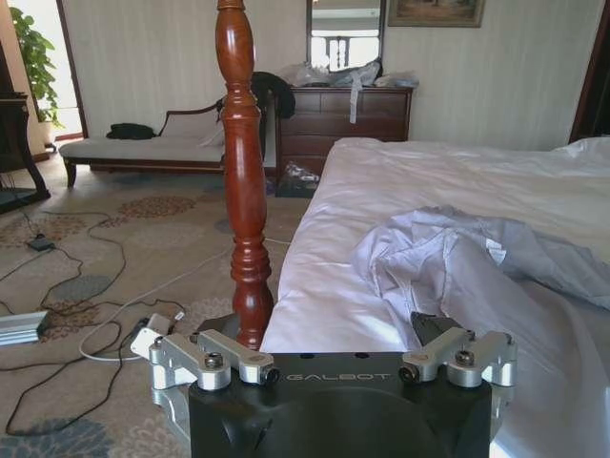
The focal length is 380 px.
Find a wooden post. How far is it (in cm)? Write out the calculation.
Position in the image: (244, 176)
Edges: (225, 175), (263, 172)
Size in the image = √((263 - 225)² + (175 - 172)²) = 38 px
Physical size ≈ 8.6 cm
Distance from the camera = focal length · physical size / size in the image = 380 · 8.6 / 38 = 86.0 cm
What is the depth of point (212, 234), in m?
2.430
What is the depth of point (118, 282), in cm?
180.7
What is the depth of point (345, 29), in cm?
340.2
